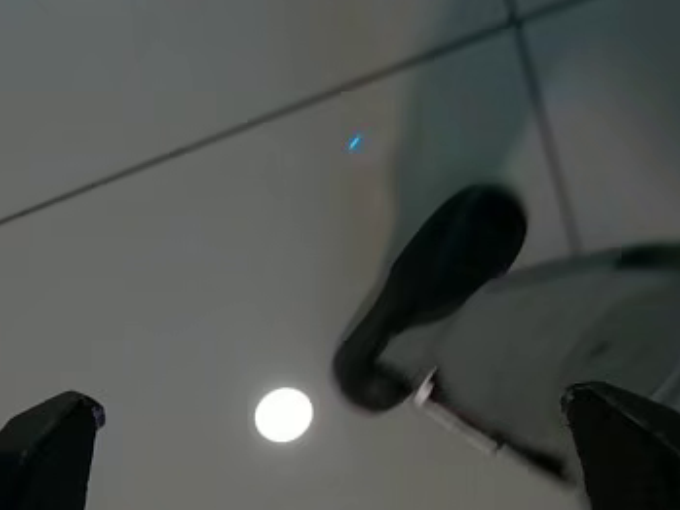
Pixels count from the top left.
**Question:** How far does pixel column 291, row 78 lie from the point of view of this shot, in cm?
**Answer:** 56.9 cm

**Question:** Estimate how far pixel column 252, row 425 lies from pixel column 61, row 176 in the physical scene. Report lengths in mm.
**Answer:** 241 mm

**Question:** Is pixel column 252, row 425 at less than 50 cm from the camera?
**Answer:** no

